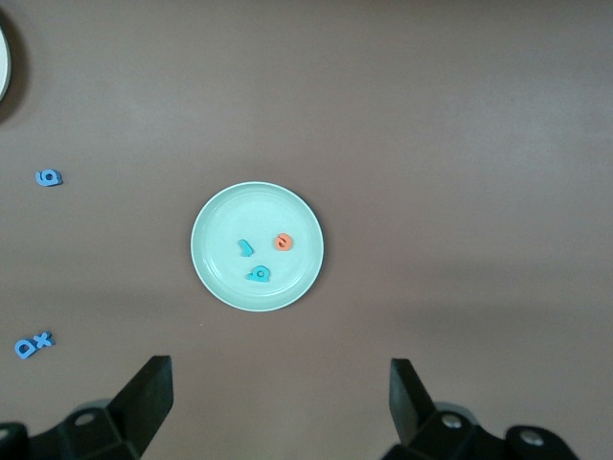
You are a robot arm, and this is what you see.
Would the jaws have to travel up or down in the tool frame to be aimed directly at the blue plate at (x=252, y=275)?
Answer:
down
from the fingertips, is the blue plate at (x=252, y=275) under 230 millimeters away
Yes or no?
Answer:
no
